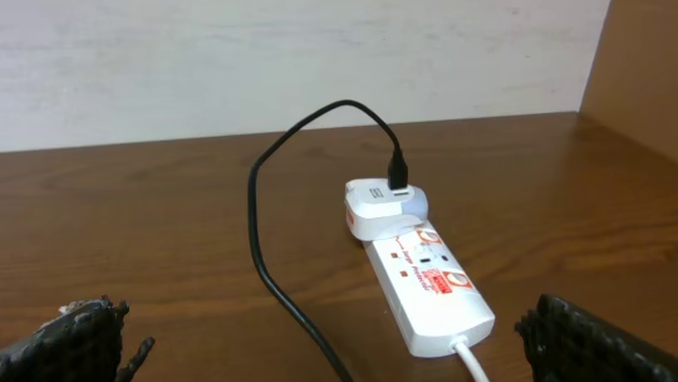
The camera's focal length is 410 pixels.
### How much farther off is point <196, 192> than point <207, 278>? Round it.
about 12 centimeters

### How much farther off is point <599, 121> than point <9, 280>? Round it.
about 33 centimeters

### How much farther off is point <588, 289> than point <279, 371>? Round it.
about 8 centimeters

### Say how far point <249, 206> is from point <599, 121>. Round it.
about 57 centimeters

### From this vantage point, how far off is point <249, 206>? Round it.
about 43 centimeters

### Estimate the true distance between point <196, 192> and point <9, 280>. Round it.
about 19 centimeters

